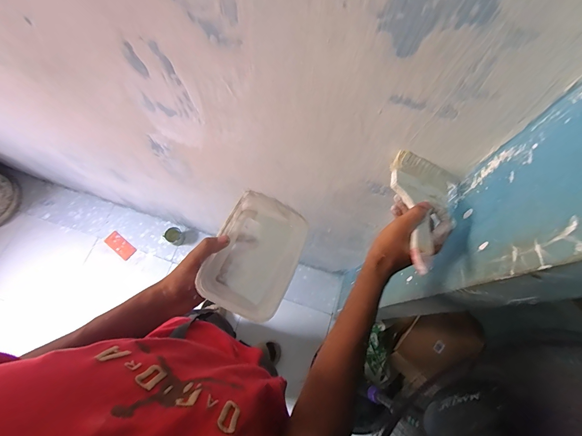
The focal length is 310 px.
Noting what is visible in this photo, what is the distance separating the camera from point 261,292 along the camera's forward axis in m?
0.454

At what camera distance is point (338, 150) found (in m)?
0.537

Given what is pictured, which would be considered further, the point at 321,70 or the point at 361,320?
the point at 361,320

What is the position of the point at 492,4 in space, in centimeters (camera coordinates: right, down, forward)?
(17.1, -18.1, 26.2)

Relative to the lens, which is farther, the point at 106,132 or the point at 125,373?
the point at 106,132

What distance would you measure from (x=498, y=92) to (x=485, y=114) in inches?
1.33

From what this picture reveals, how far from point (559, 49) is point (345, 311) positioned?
36.5 cm

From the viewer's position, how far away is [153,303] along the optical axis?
0.399 meters

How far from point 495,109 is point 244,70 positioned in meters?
0.315

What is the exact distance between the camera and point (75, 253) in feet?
4.990

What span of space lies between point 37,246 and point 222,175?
4.330 feet

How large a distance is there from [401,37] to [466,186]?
26.4 centimetres

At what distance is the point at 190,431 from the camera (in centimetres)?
23.8

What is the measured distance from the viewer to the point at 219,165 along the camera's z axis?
79.6 cm

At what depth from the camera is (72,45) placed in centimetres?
66.6

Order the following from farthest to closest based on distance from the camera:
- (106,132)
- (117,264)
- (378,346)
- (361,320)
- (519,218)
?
(117,264)
(378,346)
(106,132)
(361,320)
(519,218)

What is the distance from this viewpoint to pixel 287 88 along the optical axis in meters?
0.441

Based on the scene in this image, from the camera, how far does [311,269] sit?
4.819 ft

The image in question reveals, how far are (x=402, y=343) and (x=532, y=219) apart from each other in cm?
105.1

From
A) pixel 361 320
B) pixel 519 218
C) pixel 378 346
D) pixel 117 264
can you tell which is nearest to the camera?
pixel 519 218

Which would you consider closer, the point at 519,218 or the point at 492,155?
the point at 519,218

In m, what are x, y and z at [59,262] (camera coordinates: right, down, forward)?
(-1.138, 0.219, 1.523)

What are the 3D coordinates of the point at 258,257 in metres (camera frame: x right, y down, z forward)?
(-0.050, 0.061, 0.478)
